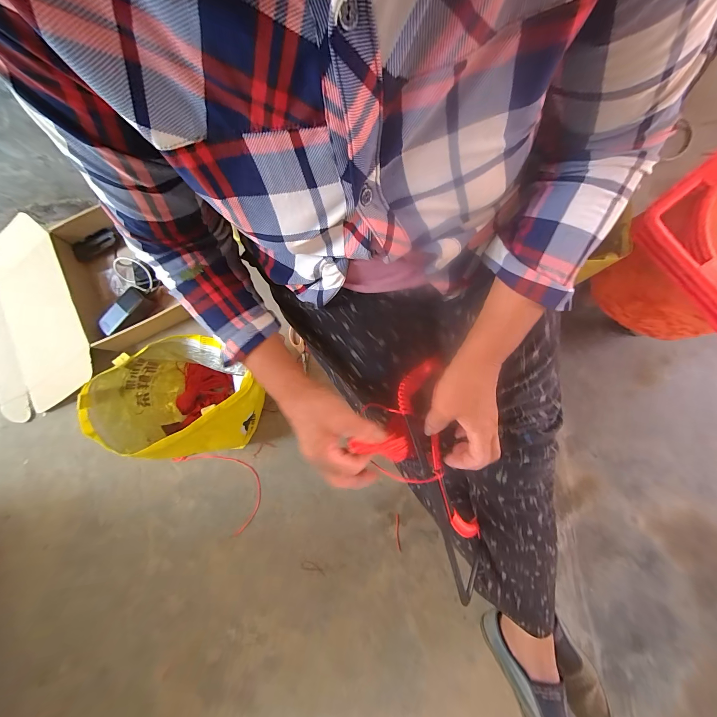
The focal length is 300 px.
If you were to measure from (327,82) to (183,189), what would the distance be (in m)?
0.17

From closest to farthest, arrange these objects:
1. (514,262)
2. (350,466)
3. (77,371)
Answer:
(514,262) < (350,466) < (77,371)

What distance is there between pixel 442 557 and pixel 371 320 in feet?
1.97

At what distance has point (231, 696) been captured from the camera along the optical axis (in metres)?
0.65

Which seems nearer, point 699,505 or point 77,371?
point 699,505

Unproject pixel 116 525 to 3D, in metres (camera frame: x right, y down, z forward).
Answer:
(-0.578, 0.397, 0.724)

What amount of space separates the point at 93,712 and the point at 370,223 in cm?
115.7

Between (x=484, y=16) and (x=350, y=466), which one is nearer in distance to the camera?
(x=484, y=16)

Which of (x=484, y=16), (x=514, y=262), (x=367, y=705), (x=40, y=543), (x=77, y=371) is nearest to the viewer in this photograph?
(x=484, y=16)

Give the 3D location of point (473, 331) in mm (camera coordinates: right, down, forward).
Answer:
(128, -30, 340)

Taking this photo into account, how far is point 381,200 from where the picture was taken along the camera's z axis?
0.25 metres

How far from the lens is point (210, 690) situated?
25.99 inches

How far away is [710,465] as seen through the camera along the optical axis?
0.73 metres

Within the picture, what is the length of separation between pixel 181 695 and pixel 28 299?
99.9cm

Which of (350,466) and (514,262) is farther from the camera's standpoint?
(350,466)

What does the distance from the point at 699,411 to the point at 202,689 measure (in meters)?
1.34

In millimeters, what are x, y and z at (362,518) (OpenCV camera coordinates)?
(9, 369, 699)

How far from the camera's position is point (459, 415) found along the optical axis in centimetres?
32.5

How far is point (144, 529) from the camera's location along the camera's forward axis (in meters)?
0.72

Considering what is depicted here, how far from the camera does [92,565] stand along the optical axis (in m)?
0.69

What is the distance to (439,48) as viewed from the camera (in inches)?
6.60

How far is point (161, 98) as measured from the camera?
0.586 feet

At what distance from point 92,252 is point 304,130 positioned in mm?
851
